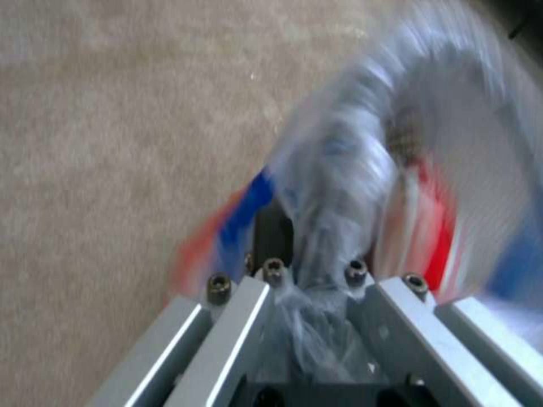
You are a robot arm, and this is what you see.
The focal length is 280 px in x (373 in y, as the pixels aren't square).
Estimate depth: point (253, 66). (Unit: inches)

25.6 inches

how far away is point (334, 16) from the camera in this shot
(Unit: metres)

0.883 metres

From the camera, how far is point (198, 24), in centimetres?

63.7 centimetres

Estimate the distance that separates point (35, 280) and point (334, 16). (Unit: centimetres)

90.4 centimetres

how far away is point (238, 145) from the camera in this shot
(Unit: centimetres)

53.6 centimetres

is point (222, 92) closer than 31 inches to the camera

yep

